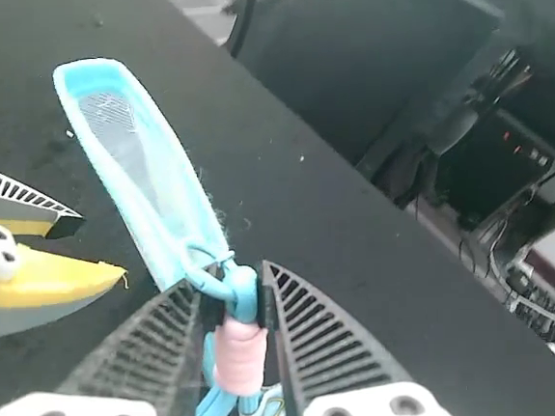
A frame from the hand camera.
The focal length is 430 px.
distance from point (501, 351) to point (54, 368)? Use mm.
I'd say 375 mm.
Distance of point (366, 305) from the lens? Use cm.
It's roughly 39 cm from the lens.
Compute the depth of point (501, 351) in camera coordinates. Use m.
Roughly 0.41 m.
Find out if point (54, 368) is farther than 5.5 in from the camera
yes
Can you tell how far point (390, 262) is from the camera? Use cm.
Roughly 43 cm from the viewpoint.
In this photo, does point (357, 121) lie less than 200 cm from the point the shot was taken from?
yes
